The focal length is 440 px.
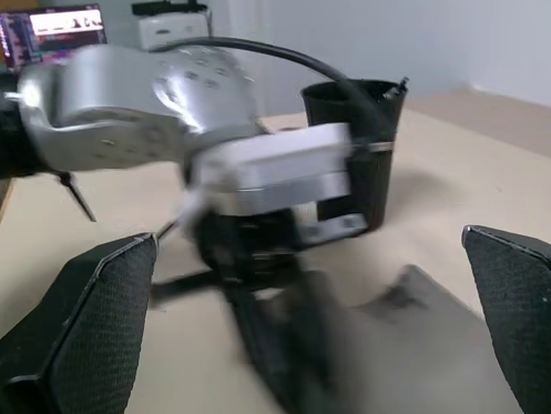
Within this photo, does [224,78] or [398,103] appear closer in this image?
[224,78]

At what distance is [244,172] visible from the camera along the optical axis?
0.583ft

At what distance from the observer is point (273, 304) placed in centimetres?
21.4

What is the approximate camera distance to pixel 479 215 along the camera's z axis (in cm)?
38.0

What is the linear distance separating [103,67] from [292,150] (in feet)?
0.362

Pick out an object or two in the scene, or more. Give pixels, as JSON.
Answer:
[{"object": "tall black tapered plastic cup", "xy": [353, 150]}]

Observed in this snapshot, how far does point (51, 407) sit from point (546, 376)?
7.6 centimetres

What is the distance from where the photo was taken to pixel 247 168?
0.177 metres

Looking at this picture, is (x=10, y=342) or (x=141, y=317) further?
(x=141, y=317)

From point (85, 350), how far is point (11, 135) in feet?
0.635

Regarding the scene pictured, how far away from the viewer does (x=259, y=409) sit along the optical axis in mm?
208

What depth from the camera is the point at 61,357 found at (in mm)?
59

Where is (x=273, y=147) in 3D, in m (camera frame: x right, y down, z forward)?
(-0.001, -0.024, 0.179)

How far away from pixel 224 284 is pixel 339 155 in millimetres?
87

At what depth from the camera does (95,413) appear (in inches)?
2.61

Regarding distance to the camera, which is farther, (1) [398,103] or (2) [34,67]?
(1) [398,103]

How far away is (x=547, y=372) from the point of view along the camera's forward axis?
0.234ft

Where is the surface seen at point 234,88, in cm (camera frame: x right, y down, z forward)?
(-2.1, -6.1, 22.6)
